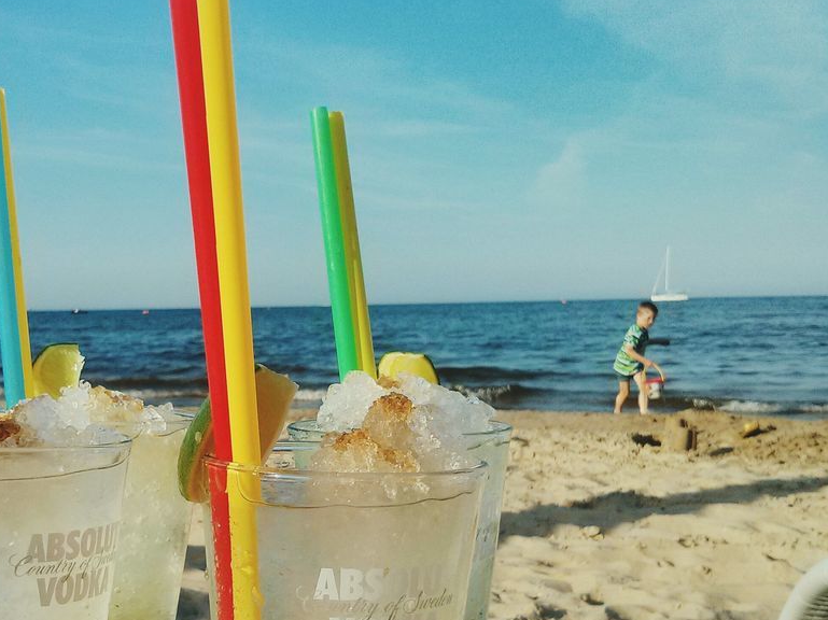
Which is farther from the spot the photo was taken from, the light blue drinking straw at (x=0, y=242) or the red drinking straw at (x=216, y=361)?
Answer: The light blue drinking straw.
